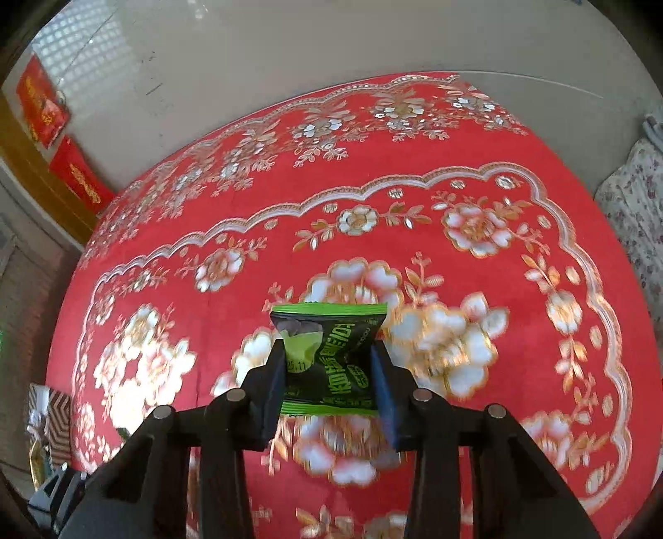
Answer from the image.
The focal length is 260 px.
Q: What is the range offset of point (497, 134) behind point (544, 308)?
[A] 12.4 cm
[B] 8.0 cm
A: B
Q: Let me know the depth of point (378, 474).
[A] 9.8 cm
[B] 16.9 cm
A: A
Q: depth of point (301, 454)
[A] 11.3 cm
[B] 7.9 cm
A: A
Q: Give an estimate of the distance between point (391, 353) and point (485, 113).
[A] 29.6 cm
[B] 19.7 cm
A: A
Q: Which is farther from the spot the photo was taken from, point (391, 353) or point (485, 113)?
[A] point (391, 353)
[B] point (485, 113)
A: B
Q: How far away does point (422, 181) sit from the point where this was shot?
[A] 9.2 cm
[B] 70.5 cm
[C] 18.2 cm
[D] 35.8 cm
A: C
